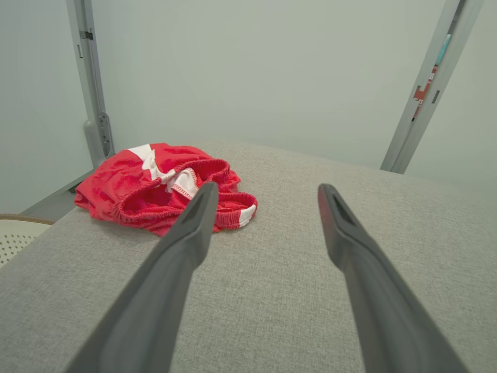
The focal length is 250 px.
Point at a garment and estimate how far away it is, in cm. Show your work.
Location: (161, 189)
Edges: (75, 195), (238, 184)
Size in the image = √((238 - 75)² + (195 - 184)²) = 163 px
True size ≈ 19.6 cm
Distance from the camera = focal length · true size / size in the image = 250 · 19.6 / 163 = 30.1 cm
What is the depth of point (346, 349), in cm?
19.3
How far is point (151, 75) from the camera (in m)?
0.80
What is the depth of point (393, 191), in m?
0.40
